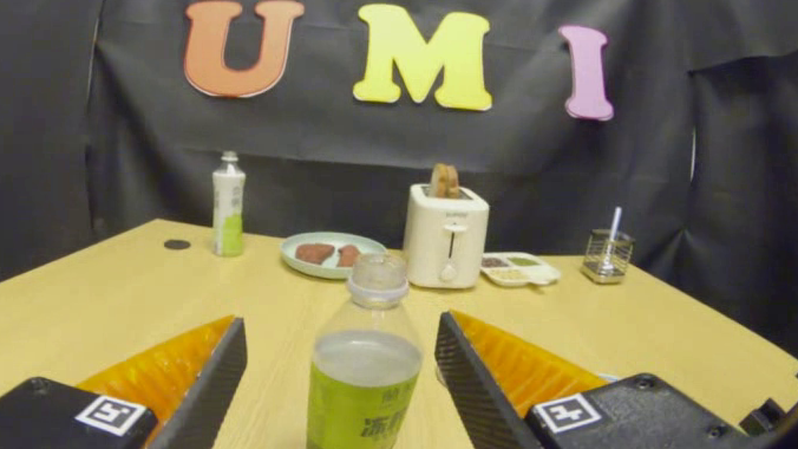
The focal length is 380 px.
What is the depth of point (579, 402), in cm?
6.1
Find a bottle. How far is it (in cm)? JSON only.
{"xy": [367, 359], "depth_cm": 15.1}
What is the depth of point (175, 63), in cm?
84.8
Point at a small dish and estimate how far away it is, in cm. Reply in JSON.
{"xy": [326, 271], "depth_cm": 58.6}
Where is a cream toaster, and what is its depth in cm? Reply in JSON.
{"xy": [446, 220], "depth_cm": 55.3}
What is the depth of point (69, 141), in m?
0.734
